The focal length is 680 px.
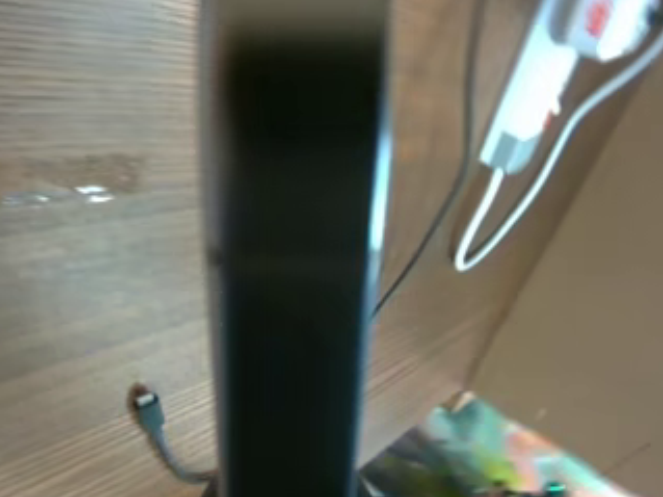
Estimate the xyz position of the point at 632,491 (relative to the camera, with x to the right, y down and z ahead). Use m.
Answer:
(0.398, 0.322, 0.906)

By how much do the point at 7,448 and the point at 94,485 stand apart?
79mm

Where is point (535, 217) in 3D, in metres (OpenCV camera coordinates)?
(0.224, -0.034, 0.764)

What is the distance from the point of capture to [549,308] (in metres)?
0.928

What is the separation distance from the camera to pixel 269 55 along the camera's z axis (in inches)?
1.66

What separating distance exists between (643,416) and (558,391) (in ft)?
0.355

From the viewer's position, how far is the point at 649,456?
88.6cm

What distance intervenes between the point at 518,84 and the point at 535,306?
51.6cm

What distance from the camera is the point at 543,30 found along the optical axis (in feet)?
1.522

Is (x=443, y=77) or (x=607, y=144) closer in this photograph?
(x=443, y=77)

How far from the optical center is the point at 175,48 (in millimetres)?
226

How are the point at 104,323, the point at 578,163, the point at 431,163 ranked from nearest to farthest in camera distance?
the point at 104,323 < the point at 431,163 < the point at 578,163

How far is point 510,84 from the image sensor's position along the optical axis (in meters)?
0.488

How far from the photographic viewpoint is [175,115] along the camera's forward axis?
0.242 m

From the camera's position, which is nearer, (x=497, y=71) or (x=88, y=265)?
(x=88, y=265)

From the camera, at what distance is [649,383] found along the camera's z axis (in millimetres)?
869

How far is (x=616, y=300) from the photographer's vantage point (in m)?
0.876

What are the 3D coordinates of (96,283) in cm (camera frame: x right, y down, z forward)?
(-9.0, 1.4, 25.3)

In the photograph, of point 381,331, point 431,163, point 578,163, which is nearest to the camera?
point 431,163

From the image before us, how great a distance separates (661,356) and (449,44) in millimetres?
632

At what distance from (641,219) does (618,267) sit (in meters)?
0.066

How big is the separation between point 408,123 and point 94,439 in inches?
9.47
